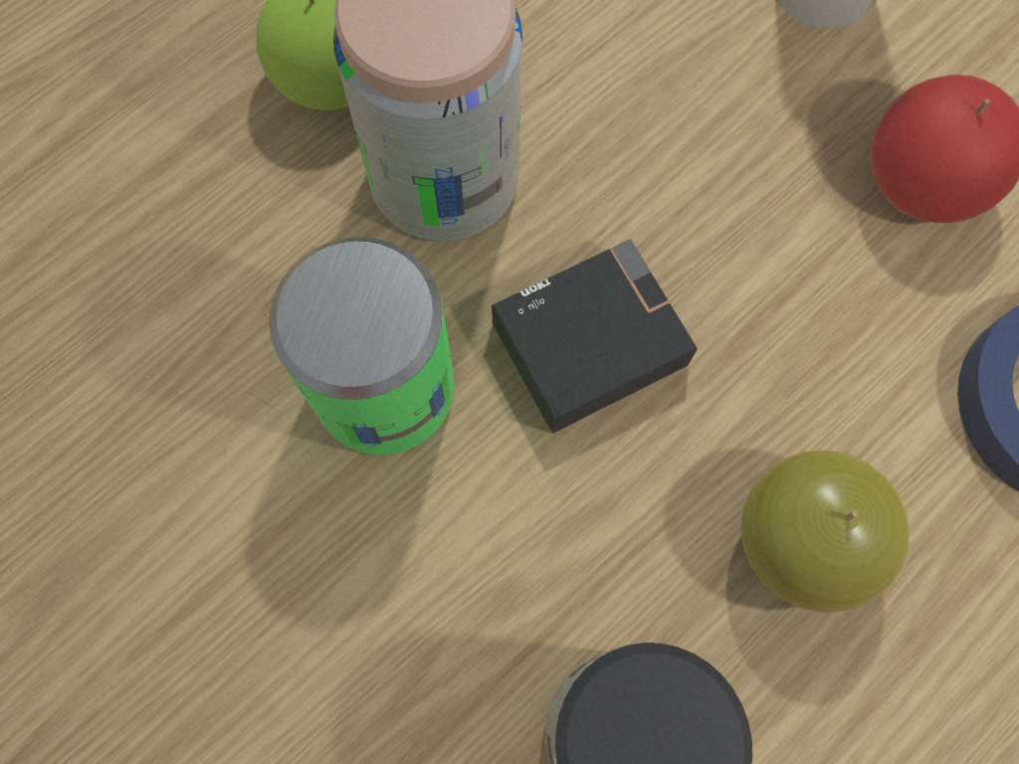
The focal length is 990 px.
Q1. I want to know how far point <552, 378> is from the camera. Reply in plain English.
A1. The range from the camera to point <552, 378> is 497 mm.

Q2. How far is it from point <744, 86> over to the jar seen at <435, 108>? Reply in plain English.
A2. The distance of point <744, 86> from the jar seen at <435, 108> is about 236 mm.

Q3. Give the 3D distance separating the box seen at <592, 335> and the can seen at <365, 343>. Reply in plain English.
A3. From the box seen at <592, 335> to the can seen at <365, 343> it is 136 mm.

